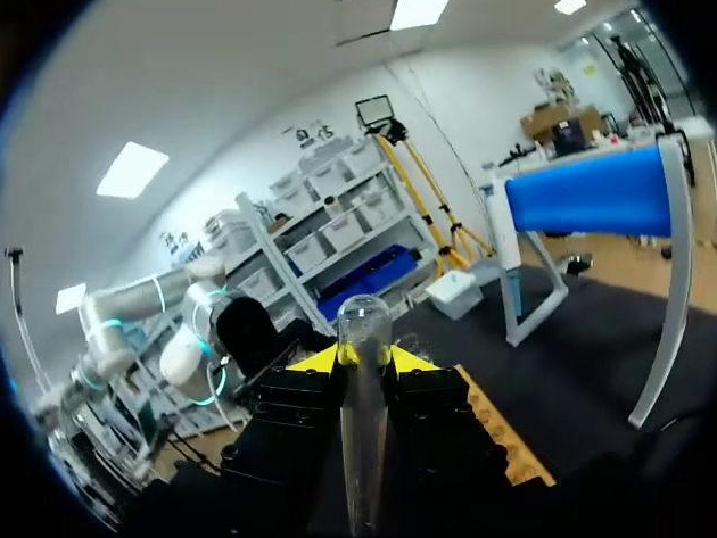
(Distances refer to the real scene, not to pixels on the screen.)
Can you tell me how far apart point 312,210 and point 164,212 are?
2.120 meters

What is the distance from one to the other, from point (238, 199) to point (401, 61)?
243.8 centimetres

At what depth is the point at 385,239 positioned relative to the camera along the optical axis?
2.394 m

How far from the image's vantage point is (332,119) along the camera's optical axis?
7.057 ft

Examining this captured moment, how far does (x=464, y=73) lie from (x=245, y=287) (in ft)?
11.545

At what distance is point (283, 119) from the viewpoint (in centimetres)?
212.0

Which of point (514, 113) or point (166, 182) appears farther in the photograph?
point (514, 113)

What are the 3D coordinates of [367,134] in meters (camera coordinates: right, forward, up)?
(0.057, 1.574, 0.987)

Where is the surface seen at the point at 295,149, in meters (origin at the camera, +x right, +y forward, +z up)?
(-0.655, 2.185, 1.216)

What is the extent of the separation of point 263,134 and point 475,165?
2.355m

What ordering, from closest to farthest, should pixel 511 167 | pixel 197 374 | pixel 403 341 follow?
pixel 197 374, pixel 403 341, pixel 511 167

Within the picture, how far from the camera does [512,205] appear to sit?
0.853 ft

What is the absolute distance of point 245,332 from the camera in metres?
0.243

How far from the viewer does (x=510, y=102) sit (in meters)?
2.149

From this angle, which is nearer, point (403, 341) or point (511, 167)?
point (403, 341)

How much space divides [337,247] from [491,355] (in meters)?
1.519

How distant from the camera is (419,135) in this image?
2214 mm

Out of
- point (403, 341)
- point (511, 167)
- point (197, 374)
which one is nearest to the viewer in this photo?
point (197, 374)

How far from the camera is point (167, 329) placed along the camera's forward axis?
2309 millimetres

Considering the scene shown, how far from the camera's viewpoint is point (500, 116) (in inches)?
86.18

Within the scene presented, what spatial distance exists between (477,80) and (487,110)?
1.632 feet

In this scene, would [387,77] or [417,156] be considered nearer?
[417,156]

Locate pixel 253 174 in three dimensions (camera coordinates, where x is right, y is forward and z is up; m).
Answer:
(-1.108, 2.202, 0.975)
